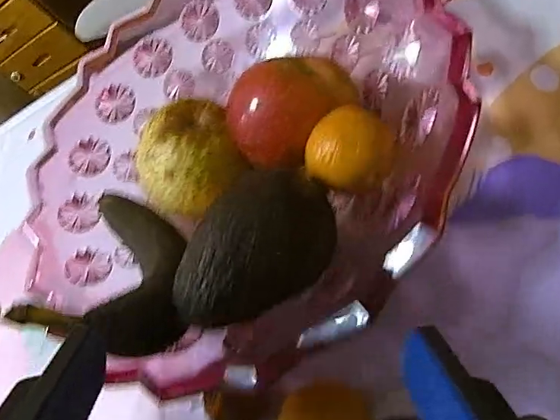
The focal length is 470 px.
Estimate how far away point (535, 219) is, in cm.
19.7
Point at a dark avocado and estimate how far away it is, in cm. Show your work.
Location: (262, 244)
Endpoints: (186, 320), (320, 186)
Size in the image = √((320 - 186)² + (320 - 186)²) = 190 px
Real size ≈ 7.7 cm
Depth = focal length · real size / size in the image = 470 · 7.7 / 190 = 19.0 cm
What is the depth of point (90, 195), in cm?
29.8
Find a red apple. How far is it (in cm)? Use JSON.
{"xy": [280, 100], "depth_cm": 21.8}
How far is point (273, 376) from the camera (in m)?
0.162
